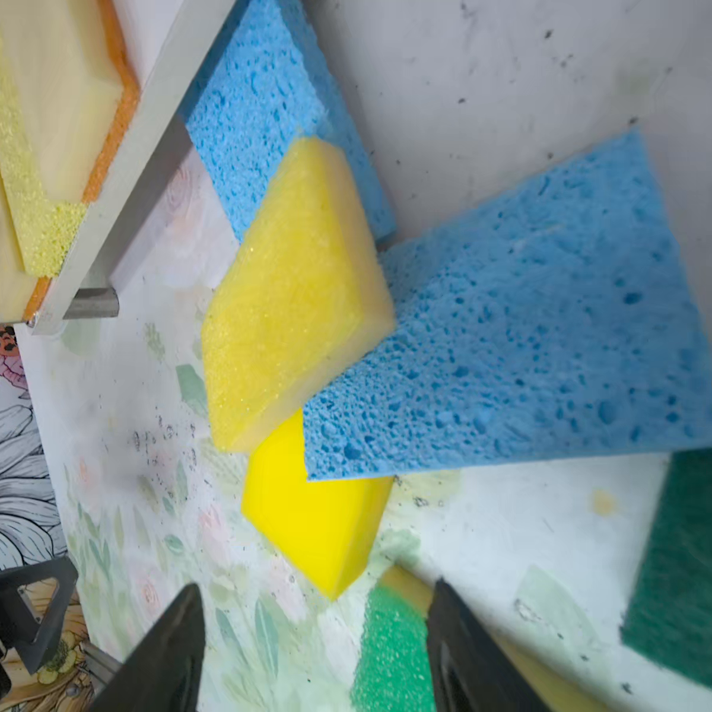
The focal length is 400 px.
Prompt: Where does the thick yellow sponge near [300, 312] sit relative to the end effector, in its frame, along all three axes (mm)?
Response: 6 mm to the left, then 45 mm up, then 63 mm forward

